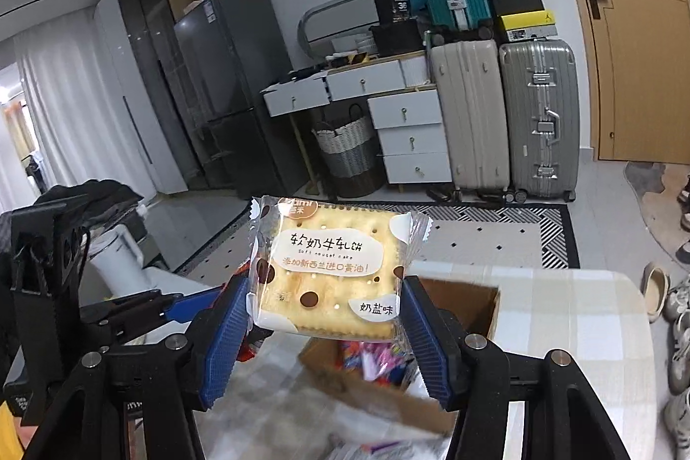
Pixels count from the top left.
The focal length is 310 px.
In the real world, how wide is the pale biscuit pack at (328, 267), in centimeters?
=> Just about 5.7 cm.
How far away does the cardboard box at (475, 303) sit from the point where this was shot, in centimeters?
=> The depth is 33.4 cm.
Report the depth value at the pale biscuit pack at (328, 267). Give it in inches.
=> It's 4.3 in away.
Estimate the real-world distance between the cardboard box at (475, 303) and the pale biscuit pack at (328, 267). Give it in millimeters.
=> Around 307 mm, point to point.
